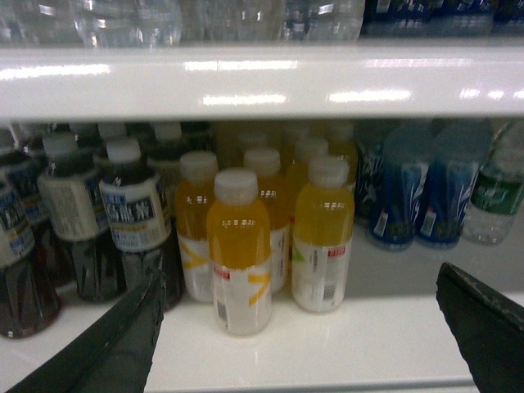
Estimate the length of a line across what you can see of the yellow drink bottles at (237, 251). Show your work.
True size ≈ 6.0 cm
Edges: (209, 253), (270, 250)
Apparent size = √((270 - 209)² + (253 - 250)²) = 61 px
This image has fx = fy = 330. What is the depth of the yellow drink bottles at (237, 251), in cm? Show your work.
Distance from the camera = focal length · true size / apparent size = 330 · 6.0 / 61 = 32.5 cm
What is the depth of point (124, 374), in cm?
7.4
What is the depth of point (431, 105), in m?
0.167
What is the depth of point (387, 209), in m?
0.483
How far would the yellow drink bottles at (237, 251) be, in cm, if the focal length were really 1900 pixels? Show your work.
Distance from the camera = focal length · true size / apparent size = 1900 · 6.0 / 61 = 186.9 cm
